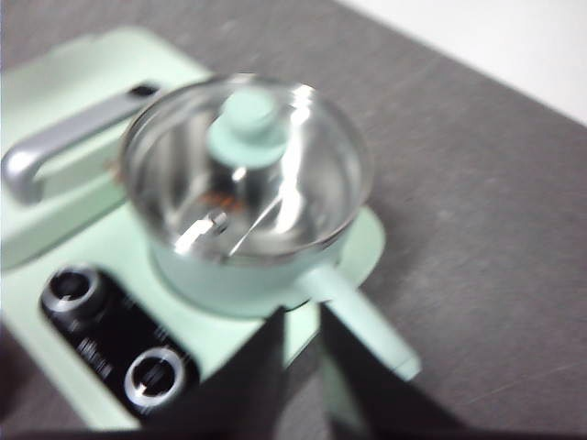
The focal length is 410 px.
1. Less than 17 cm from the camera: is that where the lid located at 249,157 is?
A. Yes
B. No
B
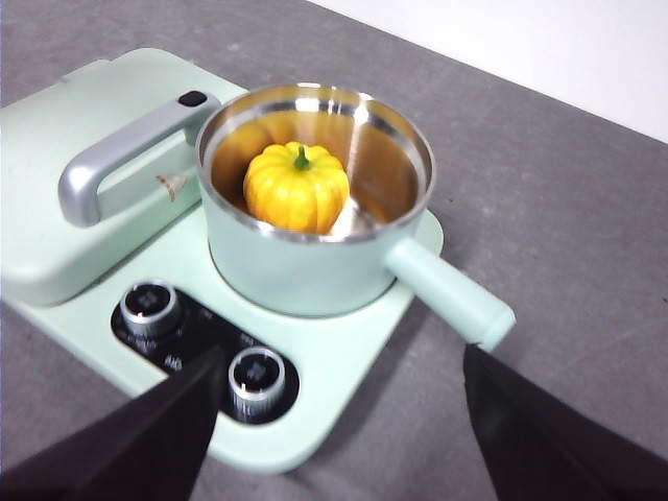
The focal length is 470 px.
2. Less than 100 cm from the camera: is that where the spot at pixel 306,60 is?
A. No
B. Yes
B
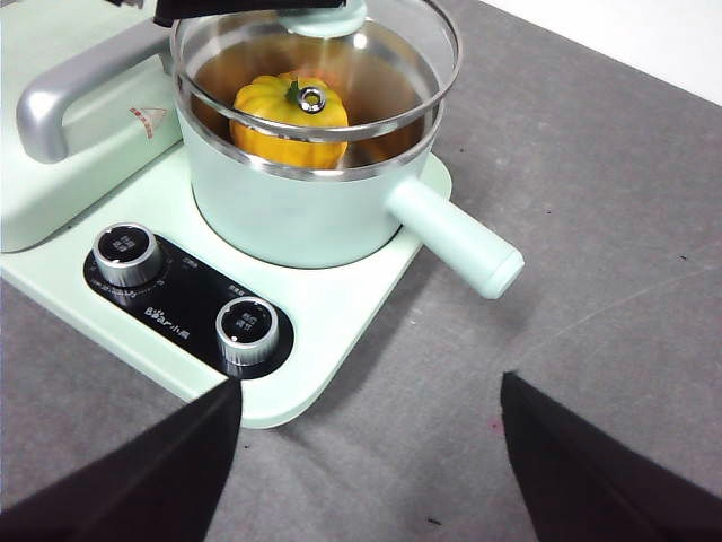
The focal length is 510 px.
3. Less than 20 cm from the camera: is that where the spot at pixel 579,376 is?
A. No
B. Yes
A
